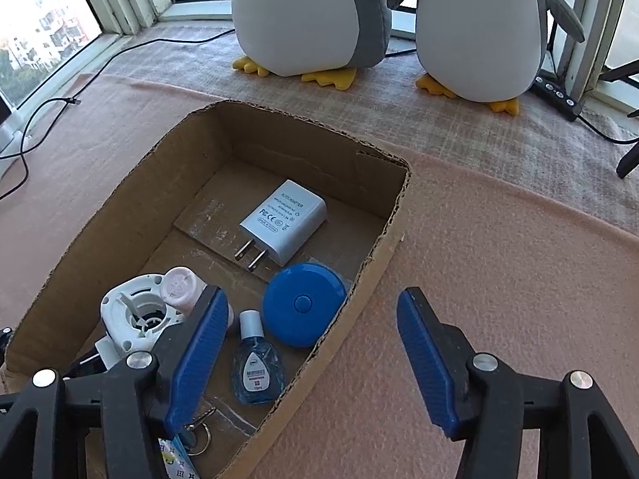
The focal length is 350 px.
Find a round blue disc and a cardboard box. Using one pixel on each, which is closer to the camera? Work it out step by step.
Round blue disc: at (304, 295), depth ≈ 19.2 cm
Cardboard box: at (180, 207), depth ≈ 26.0 cm
Comparison: 19.2 < 26.0
Answer: round blue disc
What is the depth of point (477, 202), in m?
0.23
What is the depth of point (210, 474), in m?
0.15
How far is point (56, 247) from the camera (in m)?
0.28
